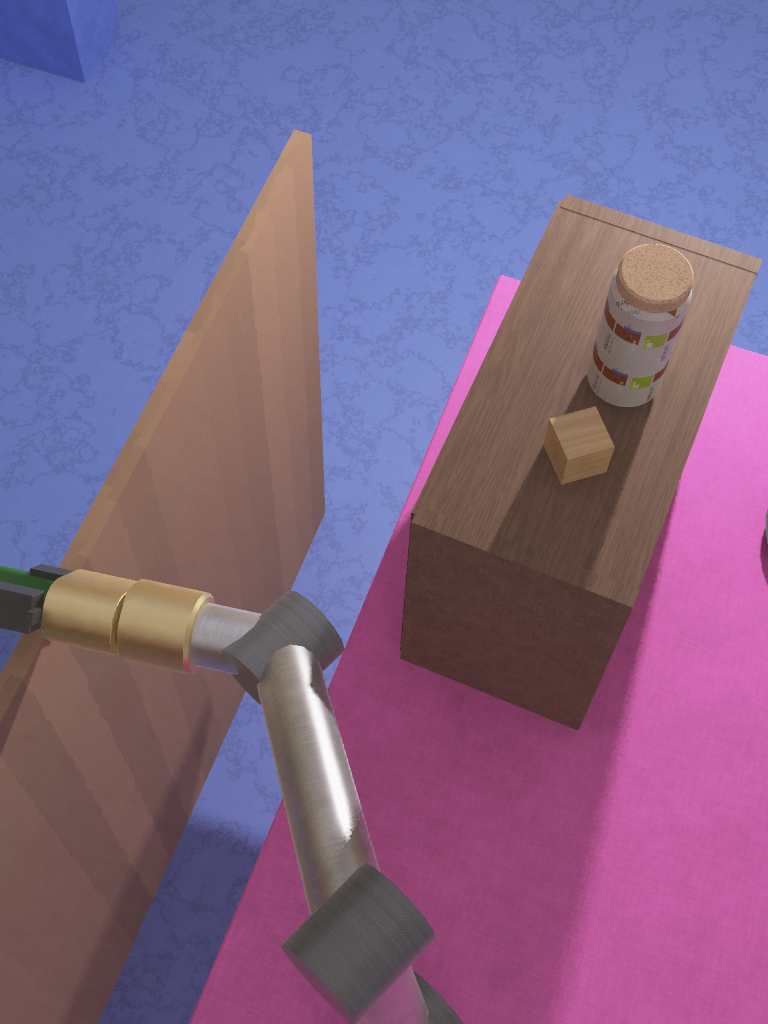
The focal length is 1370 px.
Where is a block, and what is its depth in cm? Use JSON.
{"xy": [578, 445], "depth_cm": 106.7}
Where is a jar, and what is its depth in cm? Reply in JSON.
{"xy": [640, 324], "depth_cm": 102.6}
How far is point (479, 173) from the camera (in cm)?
259.3
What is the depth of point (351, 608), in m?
2.166
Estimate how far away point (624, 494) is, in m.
1.093
